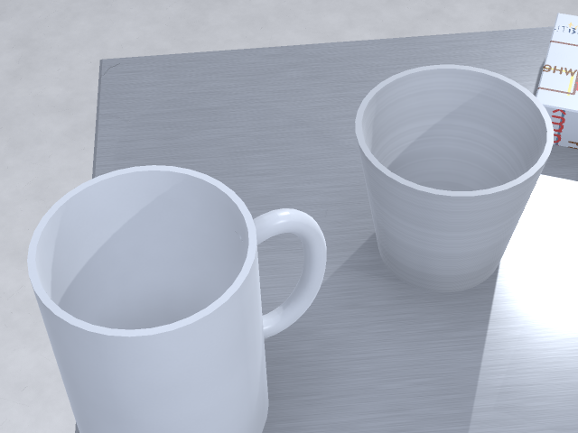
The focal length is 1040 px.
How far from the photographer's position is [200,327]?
370 millimetres

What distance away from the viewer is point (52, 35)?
2023 mm

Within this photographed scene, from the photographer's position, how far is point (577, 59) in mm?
589

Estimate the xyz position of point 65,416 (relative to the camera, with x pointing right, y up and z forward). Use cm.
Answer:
(-30.6, -27.4, 142.9)

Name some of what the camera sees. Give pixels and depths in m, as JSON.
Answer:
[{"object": "cup", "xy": [450, 152], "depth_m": 0.530}]

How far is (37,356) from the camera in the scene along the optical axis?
1.499 meters

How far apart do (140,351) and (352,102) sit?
28.2cm

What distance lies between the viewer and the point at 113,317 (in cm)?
47.2

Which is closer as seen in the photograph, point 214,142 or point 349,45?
point 214,142

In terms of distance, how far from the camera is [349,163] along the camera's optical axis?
0.575 m

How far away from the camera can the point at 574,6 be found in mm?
2042

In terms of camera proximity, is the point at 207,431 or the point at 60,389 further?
the point at 60,389

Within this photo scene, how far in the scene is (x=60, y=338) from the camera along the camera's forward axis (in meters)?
0.382

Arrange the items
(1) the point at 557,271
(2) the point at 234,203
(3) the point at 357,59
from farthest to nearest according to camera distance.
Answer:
(3) the point at 357,59 → (1) the point at 557,271 → (2) the point at 234,203

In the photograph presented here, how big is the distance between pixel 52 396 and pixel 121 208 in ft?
3.552

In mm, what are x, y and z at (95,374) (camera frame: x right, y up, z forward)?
(-72, -59, 386)

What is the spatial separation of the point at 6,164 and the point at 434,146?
4.481 feet

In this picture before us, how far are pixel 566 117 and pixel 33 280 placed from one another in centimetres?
31.4
